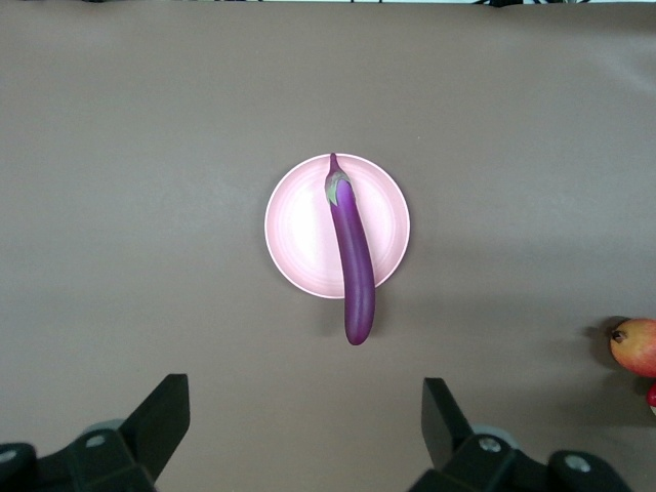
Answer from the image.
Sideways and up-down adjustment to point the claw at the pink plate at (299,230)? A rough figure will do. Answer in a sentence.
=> Aiming the tool tip at the pink plate without moving forward requires 35 mm to the left and 56 mm up.
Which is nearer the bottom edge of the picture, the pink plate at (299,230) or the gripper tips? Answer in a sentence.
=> The gripper tips are nearer the bottom of the picture than the pink plate at (299,230).
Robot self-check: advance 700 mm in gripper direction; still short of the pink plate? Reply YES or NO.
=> NO
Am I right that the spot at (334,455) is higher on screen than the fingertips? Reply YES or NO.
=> NO.
